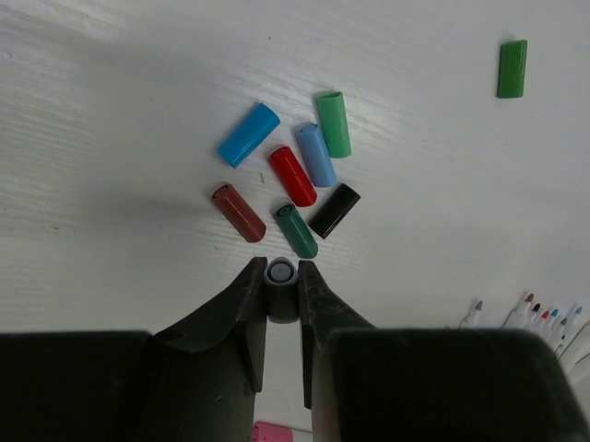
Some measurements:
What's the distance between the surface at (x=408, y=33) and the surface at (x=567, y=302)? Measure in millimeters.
307 mm or so.
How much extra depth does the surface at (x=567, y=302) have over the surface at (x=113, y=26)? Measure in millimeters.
207 mm more distance.
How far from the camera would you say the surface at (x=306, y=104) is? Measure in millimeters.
Somewhere near 171 mm.
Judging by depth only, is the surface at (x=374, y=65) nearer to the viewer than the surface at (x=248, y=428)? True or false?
false
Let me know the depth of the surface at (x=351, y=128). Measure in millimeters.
Around 184 mm.
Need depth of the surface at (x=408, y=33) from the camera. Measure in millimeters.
Its depth is about 177 mm.
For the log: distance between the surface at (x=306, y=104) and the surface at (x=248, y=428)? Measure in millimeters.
Straight line: 137 mm.
